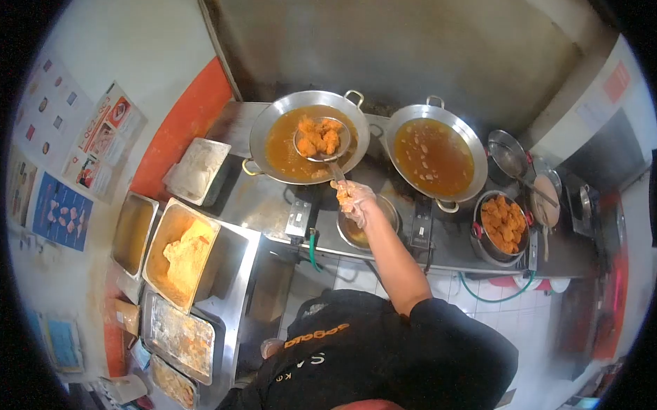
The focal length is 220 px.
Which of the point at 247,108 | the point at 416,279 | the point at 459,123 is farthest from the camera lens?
the point at 247,108

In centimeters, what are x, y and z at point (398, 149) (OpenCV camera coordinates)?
(28.3, -22.4, 81.9)

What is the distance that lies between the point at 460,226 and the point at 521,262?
0.490m

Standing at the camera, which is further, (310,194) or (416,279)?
(310,194)

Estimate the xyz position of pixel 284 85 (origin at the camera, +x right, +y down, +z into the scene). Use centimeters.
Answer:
(-29.5, -78.1, 124.3)

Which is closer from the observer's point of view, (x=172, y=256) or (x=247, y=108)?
(x=172, y=256)

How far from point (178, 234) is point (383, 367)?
824mm

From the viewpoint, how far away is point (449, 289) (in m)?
1.420

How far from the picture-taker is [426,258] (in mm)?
844

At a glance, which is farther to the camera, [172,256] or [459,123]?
[459,123]

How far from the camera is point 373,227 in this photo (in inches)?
19.17

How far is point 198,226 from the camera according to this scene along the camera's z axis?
73.1 centimetres

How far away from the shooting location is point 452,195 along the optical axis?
0.743 meters

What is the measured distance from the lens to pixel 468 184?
0.759 meters

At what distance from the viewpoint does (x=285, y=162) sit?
0.808 m

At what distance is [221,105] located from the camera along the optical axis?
3.798ft

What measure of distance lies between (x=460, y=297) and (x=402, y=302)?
4.834 feet

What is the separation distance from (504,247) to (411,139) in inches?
25.56

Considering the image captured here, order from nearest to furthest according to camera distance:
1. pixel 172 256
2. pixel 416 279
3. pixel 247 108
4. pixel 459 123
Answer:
pixel 416 279, pixel 172 256, pixel 459 123, pixel 247 108

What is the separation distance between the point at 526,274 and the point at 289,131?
4.929 ft

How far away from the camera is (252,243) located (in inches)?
28.35

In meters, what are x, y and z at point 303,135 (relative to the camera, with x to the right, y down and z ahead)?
(-0.089, -0.250, 0.743)

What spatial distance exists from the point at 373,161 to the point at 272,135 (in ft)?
1.677
